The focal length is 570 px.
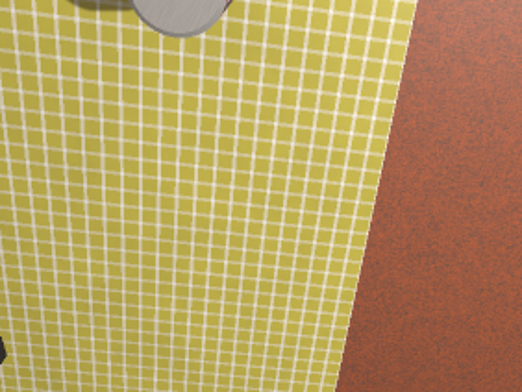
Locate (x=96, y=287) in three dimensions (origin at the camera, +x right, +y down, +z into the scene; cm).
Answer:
(-17.6, 9.9, 63.7)

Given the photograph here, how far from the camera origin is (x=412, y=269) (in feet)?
5.016

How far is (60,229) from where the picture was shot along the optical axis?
0.606 meters

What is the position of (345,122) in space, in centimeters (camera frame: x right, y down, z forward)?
(7.9, -6.8, 52.6)

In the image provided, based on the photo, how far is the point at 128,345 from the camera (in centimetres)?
67.3

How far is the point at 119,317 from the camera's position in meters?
0.654

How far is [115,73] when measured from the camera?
523mm

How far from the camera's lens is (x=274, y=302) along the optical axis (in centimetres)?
63.0

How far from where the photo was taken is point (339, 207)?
0.569m

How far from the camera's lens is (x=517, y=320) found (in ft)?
5.199

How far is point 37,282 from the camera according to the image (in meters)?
0.639
